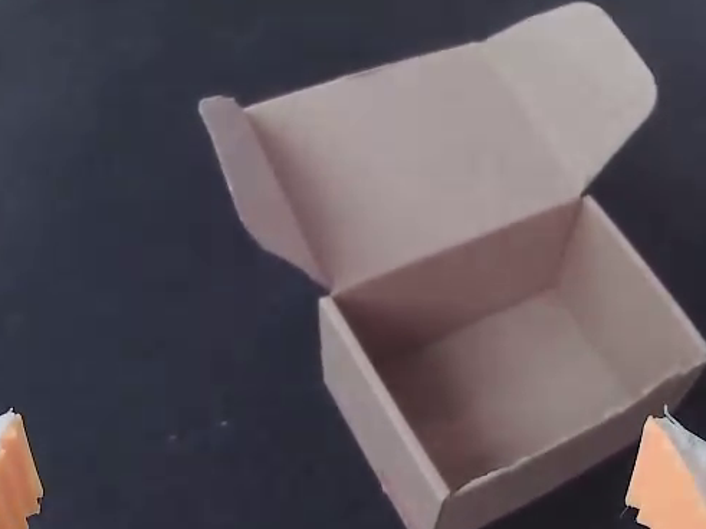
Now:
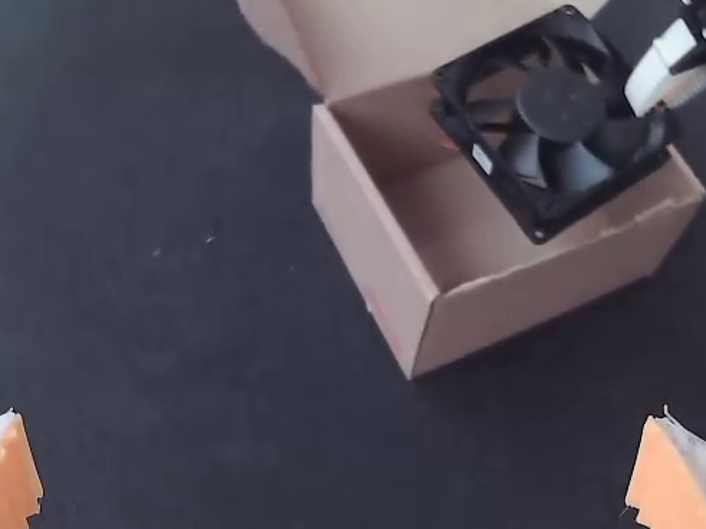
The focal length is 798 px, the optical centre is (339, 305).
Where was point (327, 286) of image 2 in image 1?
[341, 469]
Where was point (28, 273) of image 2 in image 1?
[46, 458]
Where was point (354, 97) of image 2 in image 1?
[360, 284]
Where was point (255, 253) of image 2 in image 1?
[269, 438]
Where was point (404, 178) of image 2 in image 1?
[414, 352]
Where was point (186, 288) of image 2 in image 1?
[203, 475]
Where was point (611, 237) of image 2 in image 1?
[619, 414]
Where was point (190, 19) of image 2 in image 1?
[191, 183]
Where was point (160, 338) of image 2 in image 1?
[181, 525]
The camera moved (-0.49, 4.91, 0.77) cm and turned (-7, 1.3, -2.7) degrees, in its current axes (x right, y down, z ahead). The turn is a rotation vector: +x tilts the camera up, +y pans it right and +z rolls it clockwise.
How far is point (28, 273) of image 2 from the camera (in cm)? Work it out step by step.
Same point in image 1: (46, 458)
Lens distortion: too large to triangulate
Depth by eye ~ 44.5 cm
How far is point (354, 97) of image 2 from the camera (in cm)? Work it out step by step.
Same point in image 1: (360, 284)
Lens distortion: too large to triangulate
Depth by eye ~ 40.1 cm
